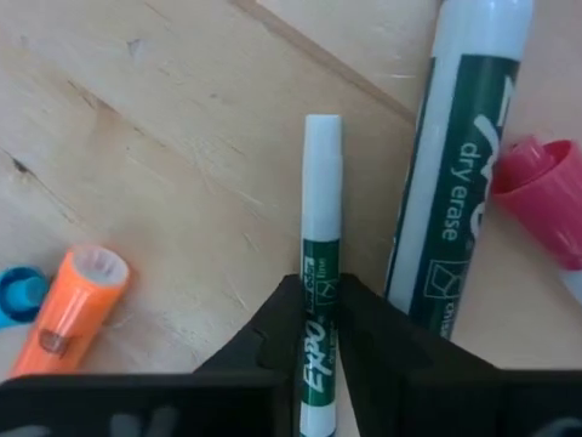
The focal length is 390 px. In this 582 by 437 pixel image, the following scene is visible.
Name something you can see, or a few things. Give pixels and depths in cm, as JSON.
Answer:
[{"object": "thin white-and-green marker", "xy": [319, 182], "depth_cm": 9.2}, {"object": "thick green dry-erase marker", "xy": [456, 158], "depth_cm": 7.5}]

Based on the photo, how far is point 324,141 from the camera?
90 millimetres

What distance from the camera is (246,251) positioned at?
10.6cm

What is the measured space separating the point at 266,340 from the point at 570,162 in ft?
0.21

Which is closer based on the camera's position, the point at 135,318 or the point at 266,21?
the point at 266,21

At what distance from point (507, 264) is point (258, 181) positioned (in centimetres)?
6.3

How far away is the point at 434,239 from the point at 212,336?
7.0 centimetres

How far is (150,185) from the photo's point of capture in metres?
0.10

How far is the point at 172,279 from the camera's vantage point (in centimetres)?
11.3

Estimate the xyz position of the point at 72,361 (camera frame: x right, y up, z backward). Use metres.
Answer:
(-0.065, -0.042, -0.113)

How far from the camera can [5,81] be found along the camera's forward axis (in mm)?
105

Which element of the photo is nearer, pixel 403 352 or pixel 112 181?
pixel 403 352

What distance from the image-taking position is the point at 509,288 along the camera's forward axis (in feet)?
0.31

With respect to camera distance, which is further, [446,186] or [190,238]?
[190,238]

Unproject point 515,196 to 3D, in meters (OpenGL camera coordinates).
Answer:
(0.045, 0.004, -0.079)

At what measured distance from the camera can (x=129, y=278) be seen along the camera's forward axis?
0.12 m

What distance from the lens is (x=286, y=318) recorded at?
7.8cm

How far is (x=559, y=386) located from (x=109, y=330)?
12.1cm
